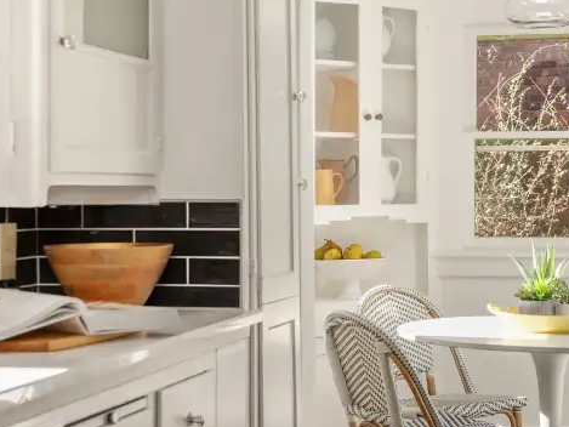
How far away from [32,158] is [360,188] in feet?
8.74

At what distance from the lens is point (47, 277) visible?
314 cm

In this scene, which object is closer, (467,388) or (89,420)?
(89,420)

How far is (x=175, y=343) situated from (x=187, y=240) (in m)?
0.69

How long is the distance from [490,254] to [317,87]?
1.10 metres

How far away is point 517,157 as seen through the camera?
519cm

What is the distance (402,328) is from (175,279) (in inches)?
39.0

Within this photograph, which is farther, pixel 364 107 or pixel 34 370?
pixel 364 107

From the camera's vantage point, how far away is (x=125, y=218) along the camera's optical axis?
3.15 m

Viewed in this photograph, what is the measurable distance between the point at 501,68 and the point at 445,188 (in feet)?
2.07

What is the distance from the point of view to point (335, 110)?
494 cm

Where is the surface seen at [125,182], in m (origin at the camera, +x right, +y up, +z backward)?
(-0.41, 0.08, -2.90)

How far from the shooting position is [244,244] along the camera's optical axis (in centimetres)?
308

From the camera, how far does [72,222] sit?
10.4 ft

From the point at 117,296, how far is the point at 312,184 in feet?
4.65

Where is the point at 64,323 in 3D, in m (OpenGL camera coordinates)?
(-0.47, -0.23, -2.38)

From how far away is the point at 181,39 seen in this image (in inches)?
121

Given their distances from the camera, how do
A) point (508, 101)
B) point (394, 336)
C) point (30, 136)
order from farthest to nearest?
1. point (508, 101)
2. point (394, 336)
3. point (30, 136)

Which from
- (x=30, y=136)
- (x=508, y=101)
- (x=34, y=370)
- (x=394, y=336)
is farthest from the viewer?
(x=508, y=101)

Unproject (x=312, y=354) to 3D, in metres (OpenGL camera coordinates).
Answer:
(0.11, -0.55, -4.34)

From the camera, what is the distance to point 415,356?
170 inches

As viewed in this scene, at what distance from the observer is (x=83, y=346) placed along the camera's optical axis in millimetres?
2345

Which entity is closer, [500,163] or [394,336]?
[394,336]
